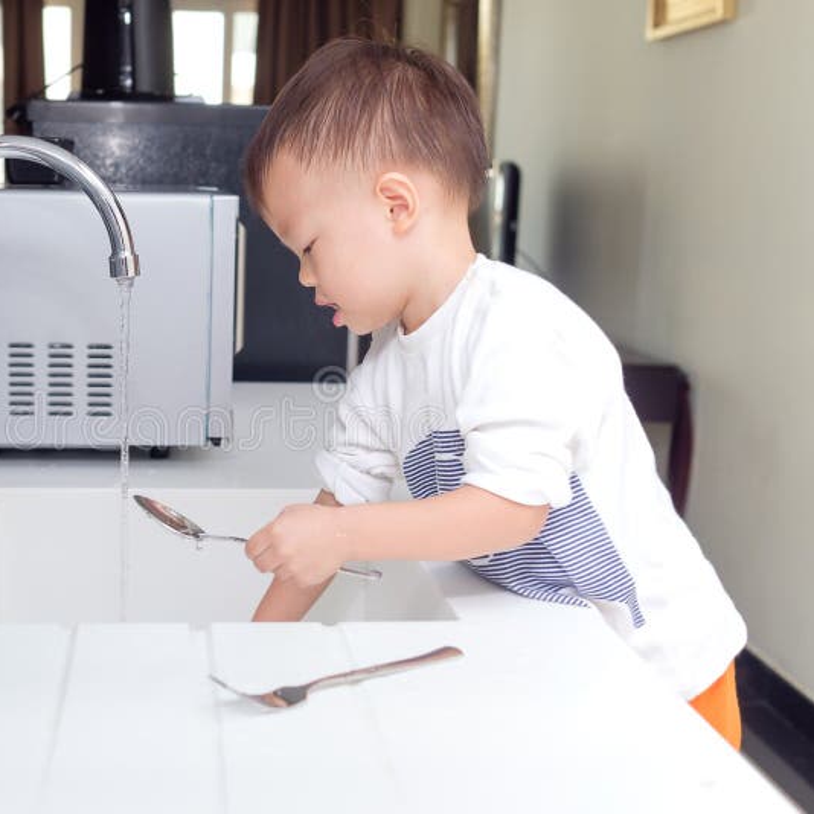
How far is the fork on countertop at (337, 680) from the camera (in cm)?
71.6
